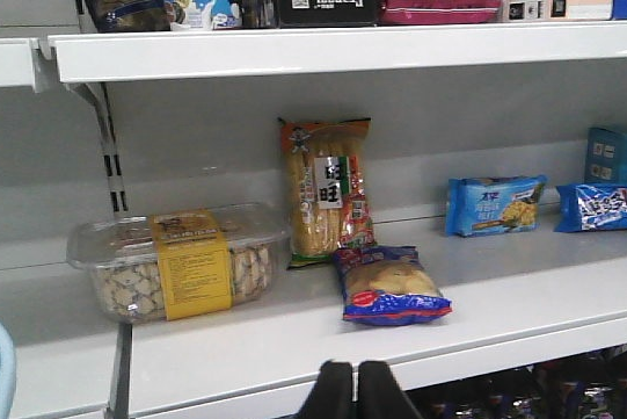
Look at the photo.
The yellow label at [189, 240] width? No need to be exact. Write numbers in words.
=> three inches
